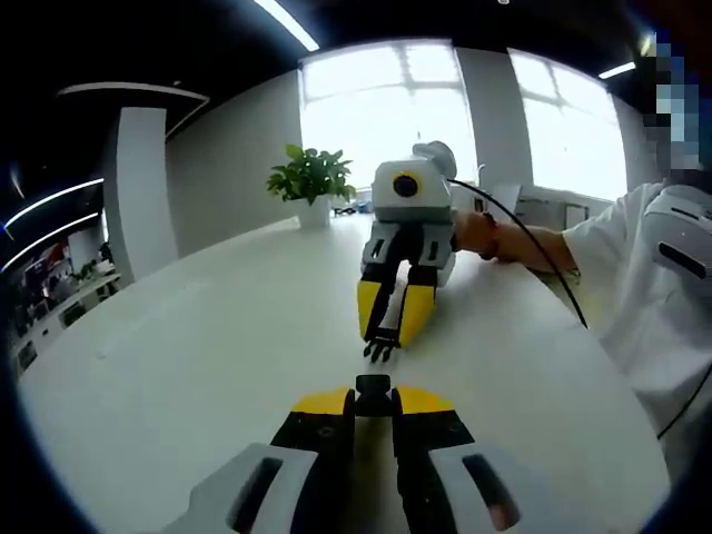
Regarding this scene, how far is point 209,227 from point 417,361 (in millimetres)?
3205

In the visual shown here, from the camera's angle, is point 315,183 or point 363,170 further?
point 363,170

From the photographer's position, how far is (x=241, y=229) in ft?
8.016

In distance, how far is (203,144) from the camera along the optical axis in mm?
2127

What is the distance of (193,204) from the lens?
2.429 m

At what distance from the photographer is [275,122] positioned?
1.971 metres

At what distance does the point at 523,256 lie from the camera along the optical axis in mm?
287

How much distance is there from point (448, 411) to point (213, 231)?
322.2 centimetres

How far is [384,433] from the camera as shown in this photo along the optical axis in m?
0.103

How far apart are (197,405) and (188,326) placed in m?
0.152

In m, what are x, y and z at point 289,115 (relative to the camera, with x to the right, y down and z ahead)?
(-0.797, -1.699, 1.929)

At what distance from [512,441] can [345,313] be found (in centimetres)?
18.5

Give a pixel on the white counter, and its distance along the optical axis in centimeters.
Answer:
(199, 368), 15.4 centimeters

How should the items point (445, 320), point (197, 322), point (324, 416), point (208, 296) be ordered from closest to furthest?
point (324, 416), point (445, 320), point (197, 322), point (208, 296)

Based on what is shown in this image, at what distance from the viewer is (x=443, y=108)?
1705 mm

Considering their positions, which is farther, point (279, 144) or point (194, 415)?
point (279, 144)

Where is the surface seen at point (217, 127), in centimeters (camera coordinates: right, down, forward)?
(-184.9, -187.2, 203.3)

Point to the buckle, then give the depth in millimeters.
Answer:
(374, 391), 108 millimeters

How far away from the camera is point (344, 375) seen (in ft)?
0.485
